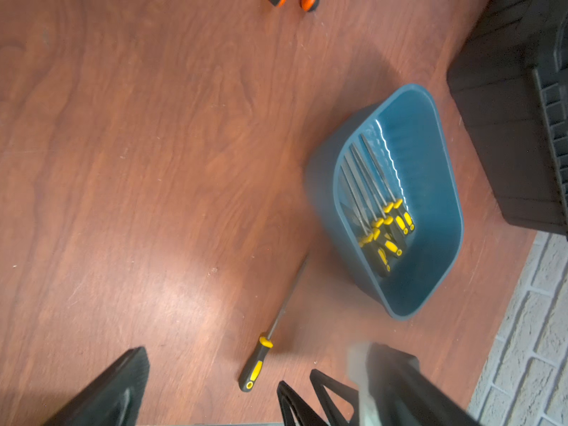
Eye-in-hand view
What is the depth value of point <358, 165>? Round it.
33 cm
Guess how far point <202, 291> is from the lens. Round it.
24 cm
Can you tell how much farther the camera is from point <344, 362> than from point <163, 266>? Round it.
16 cm
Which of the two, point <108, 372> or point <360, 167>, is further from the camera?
point <360, 167>
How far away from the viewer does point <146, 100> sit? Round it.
19 cm
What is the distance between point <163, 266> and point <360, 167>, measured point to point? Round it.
26 cm
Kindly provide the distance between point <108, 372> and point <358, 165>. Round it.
32 cm
